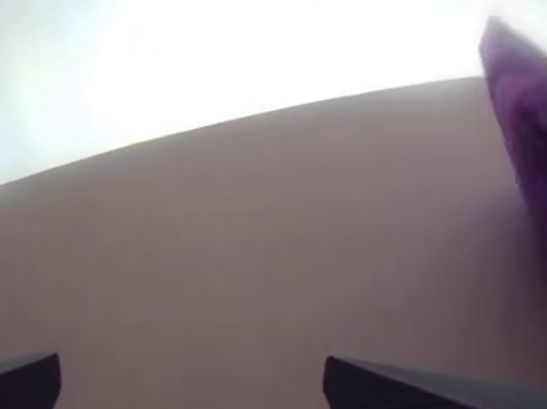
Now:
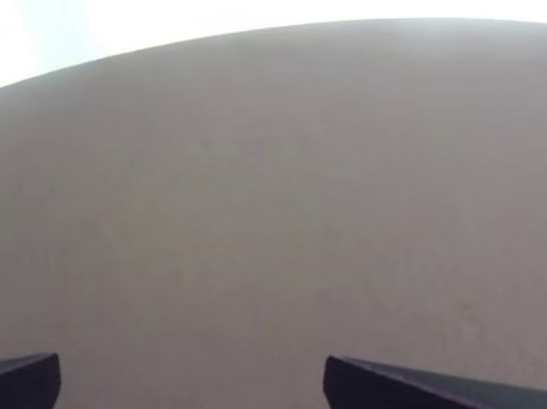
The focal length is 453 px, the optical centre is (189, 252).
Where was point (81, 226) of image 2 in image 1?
[45, 343]
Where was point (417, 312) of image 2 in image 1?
hidden
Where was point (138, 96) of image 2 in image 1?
[80, 210]
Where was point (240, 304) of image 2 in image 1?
[201, 403]
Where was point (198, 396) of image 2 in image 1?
out of view
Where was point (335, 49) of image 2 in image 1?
[259, 144]
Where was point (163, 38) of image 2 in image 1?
[93, 138]
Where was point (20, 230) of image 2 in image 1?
out of view
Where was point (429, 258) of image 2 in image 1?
[363, 336]
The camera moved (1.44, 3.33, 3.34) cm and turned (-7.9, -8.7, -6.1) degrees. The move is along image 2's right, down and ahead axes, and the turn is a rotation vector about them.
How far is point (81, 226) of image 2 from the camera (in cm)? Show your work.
Same point in image 1: (45, 343)
Lens distortion: too large to triangulate
Estimated depth ~ 32.5 cm
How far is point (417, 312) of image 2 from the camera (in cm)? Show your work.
Same point in image 1: hidden, so can't triangulate
Estimated depth ~ 26.7 cm
